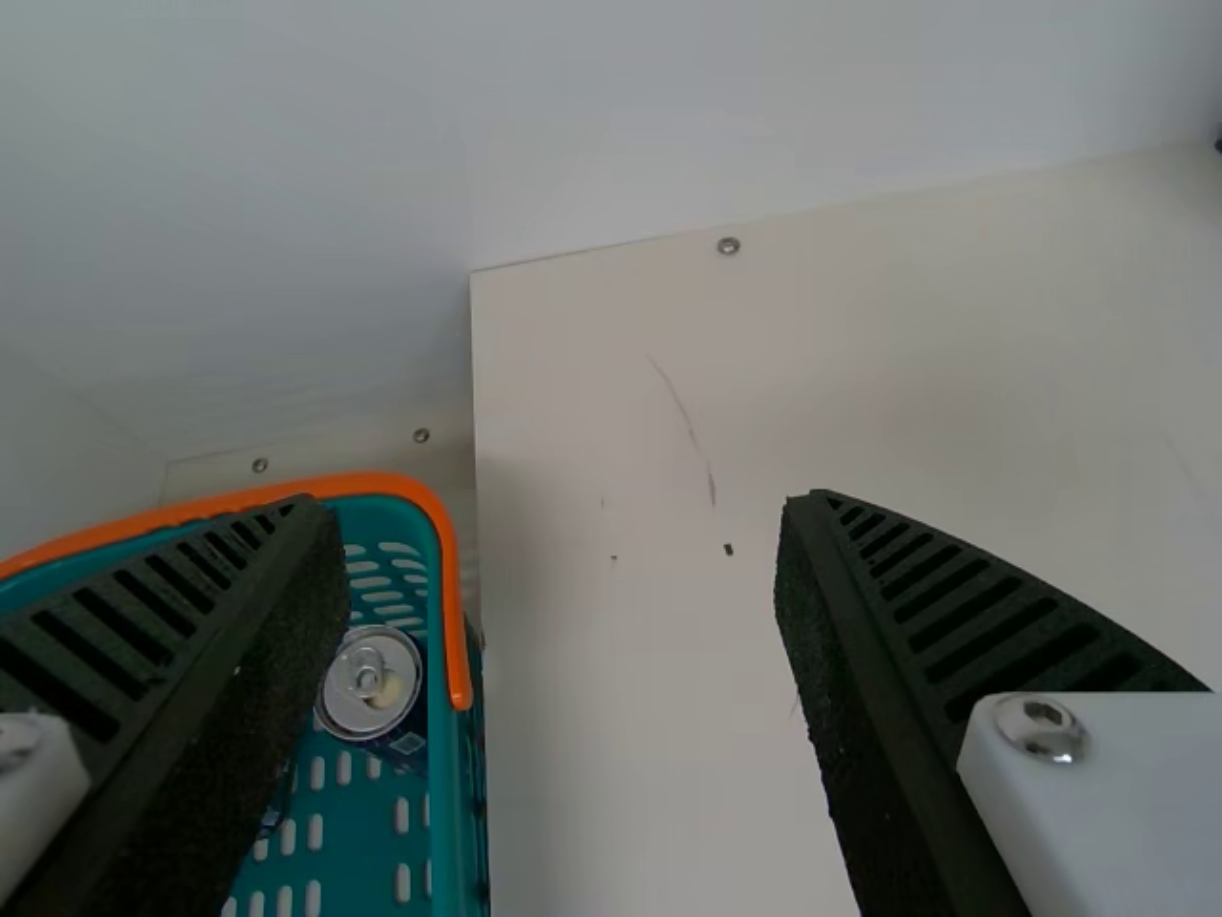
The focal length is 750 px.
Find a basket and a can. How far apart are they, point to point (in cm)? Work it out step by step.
Basket: pixel (375, 841), depth ~ 45.2 cm
Can: pixel (371, 705), depth ~ 34.3 cm
Difference across the image ~ 12.6 cm
Depth difference = 45.2 - 34.3 = 10.9 cm
Distance = sqrt(difference across the image**2 + depth difference**2) = sqrt(12.6**2 + 10.9**2) = 16.7 cm
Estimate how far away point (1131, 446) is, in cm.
37.3
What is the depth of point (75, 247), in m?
0.434
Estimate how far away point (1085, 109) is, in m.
0.438
